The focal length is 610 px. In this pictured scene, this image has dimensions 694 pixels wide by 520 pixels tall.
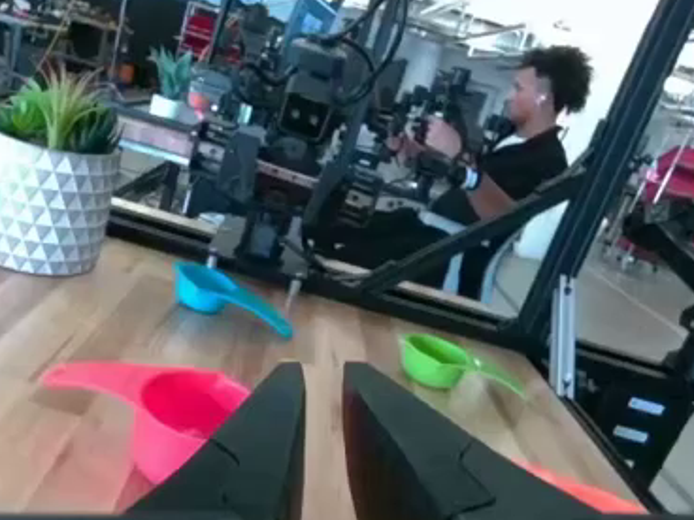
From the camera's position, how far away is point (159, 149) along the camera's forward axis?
69.75 inches

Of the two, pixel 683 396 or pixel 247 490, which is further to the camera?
pixel 683 396

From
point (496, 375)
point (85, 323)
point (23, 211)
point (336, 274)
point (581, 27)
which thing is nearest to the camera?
point (85, 323)

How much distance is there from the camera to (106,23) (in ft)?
14.857

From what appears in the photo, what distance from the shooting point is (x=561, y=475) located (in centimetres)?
53.2

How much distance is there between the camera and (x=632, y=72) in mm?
723

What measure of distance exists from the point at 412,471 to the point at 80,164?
0.557 meters

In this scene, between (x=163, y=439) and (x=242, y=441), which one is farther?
(x=163, y=439)

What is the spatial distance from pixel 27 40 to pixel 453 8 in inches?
131.95

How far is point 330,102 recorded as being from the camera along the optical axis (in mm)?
580

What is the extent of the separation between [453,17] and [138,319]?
16.260ft

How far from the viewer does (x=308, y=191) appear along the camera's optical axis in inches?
23.48

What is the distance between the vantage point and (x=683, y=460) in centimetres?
290.2

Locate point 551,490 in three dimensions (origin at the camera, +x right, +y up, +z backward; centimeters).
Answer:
(2.1, -2.4, -6.4)

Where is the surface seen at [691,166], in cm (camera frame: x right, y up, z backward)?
(251.0, 68.0, -483.8)

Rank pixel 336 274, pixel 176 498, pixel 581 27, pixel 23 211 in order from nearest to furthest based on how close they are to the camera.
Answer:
pixel 176 498 → pixel 23 211 → pixel 336 274 → pixel 581 27

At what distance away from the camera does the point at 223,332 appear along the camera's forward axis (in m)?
0.584

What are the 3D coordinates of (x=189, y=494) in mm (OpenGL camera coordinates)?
(-16, -23, -59)

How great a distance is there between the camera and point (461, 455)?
72 millimetres

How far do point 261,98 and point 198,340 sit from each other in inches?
10.48

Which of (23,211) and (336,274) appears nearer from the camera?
(23,211)

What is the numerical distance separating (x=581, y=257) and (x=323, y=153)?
1.206ft

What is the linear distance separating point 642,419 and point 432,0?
474.5 centimetres
